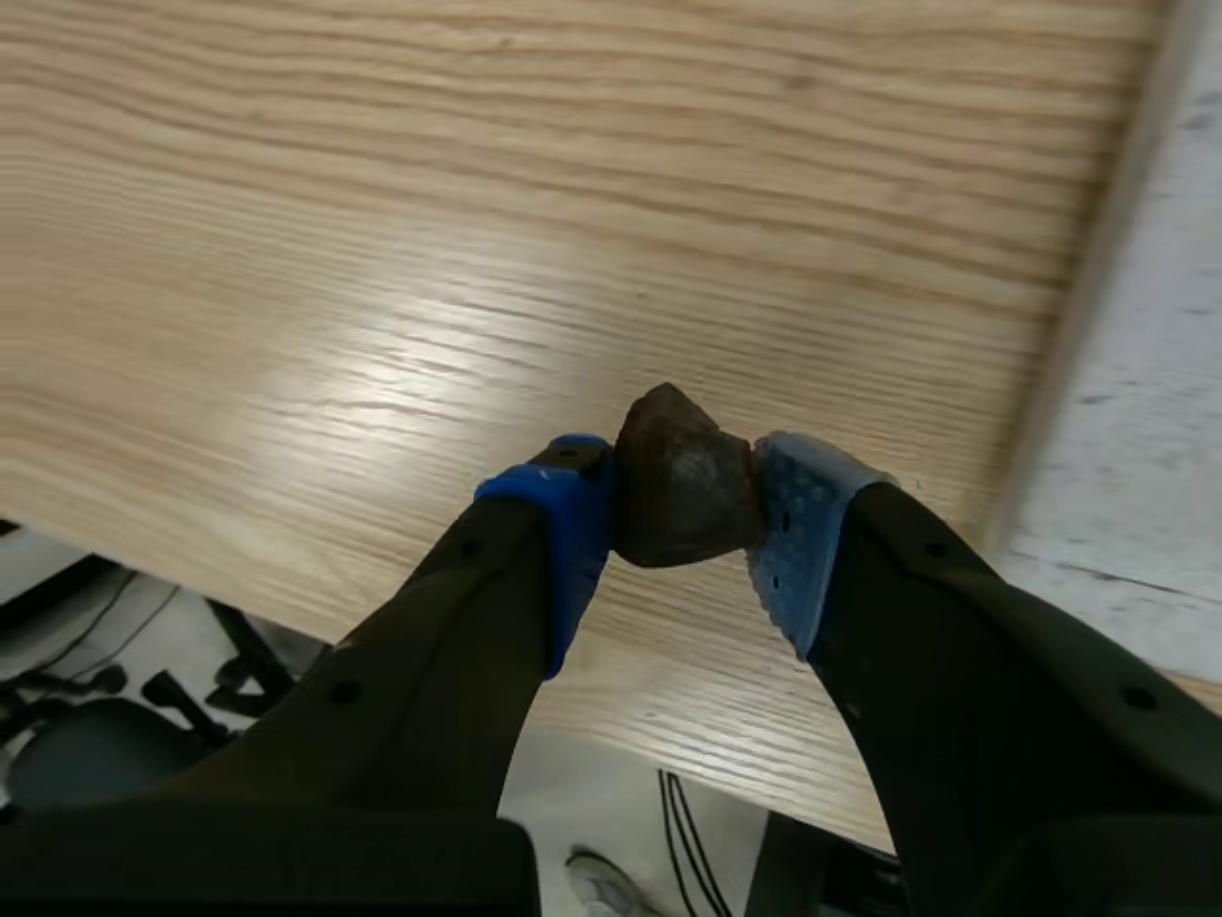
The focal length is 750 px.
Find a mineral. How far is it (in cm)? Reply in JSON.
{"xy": [673, 478], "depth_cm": 12.3}
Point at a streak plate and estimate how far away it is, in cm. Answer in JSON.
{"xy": [1144, 365], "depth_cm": 8.8}
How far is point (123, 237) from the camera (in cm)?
16.3
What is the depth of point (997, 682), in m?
0.082
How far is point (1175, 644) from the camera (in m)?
0.102
